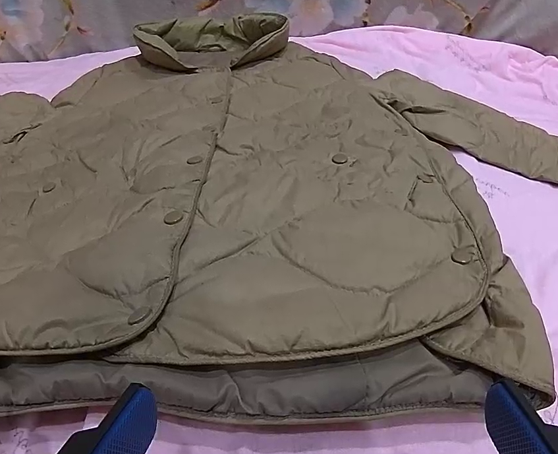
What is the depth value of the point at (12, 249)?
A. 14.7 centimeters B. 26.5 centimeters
B. 26.5 centimeters
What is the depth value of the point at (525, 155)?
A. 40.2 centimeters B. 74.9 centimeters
A. 40.2 centimeters
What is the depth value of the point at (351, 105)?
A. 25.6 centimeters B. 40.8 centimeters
B. 40.8 centimeters
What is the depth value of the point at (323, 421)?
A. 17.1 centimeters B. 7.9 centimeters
A. 17.1 centimeters
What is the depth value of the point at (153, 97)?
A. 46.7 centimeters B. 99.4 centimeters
A. 46.7 centimeters
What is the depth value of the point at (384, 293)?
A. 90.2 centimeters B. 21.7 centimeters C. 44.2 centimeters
B. 21.7 centimeters
